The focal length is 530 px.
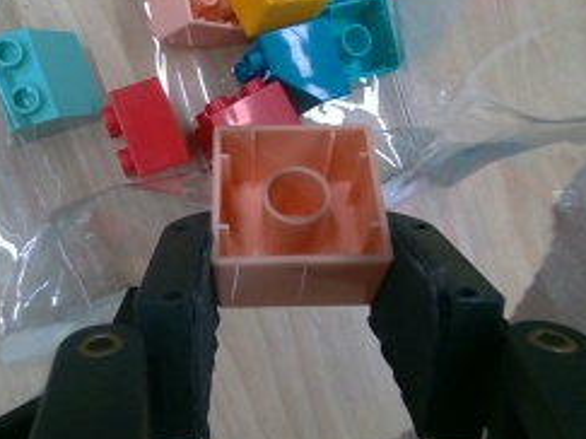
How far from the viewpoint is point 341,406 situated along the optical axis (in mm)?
240

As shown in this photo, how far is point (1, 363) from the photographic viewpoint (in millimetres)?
193

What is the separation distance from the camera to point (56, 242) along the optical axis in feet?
0.653

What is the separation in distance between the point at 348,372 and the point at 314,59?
0.138 m

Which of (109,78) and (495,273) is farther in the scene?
(495,273)

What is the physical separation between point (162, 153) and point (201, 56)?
0.056 m

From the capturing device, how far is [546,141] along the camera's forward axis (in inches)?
10.73

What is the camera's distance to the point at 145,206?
0.210 meters

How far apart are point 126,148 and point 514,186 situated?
19.0cm

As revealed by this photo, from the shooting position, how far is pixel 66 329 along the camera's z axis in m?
0.199

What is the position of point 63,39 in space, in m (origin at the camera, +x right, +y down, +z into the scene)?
(-0.081, -0.063, 0.178)

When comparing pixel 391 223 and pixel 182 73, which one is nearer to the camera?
pixel 391 223

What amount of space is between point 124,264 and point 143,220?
0.063 feet

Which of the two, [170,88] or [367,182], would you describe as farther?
[170,88]

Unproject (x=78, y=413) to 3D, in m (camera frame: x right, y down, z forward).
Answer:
(-0.023, 0.021, 0.055)

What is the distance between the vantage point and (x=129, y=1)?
20.7 centimetres

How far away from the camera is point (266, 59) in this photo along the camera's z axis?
0.637 ft

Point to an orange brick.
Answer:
(300, 218)
